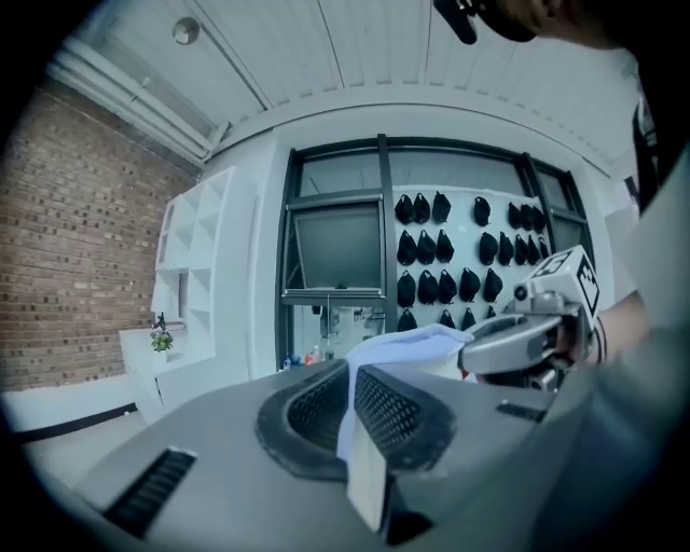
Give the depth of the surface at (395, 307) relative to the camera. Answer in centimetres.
109.7 centimetres

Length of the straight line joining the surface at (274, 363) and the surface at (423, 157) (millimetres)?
2359 millimetres

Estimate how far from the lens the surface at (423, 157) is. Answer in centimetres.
132.5 centimetres

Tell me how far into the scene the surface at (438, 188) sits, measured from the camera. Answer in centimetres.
120.7 centimetres

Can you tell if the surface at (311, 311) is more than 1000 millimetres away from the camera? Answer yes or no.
Yes

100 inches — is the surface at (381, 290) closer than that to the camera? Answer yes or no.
Yes

